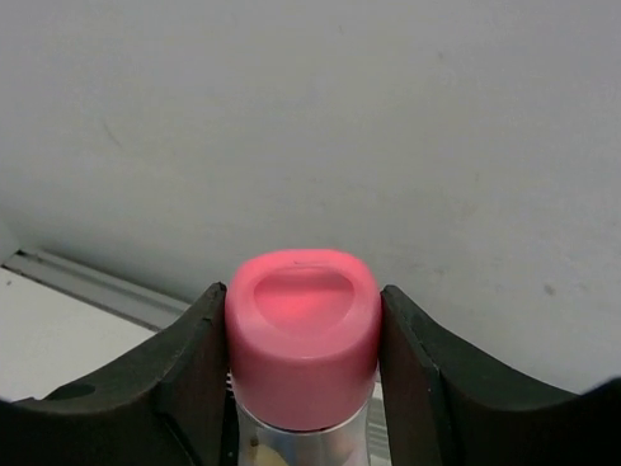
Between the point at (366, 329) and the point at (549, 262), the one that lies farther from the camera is the point at (549, 262).
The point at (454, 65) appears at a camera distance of 26 centimeters.
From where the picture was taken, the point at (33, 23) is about 41 centimeters away.
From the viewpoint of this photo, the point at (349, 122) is 32 centimeters away.
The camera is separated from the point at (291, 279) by 13 centimeters.
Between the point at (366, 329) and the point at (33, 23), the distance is 43 centimeters.
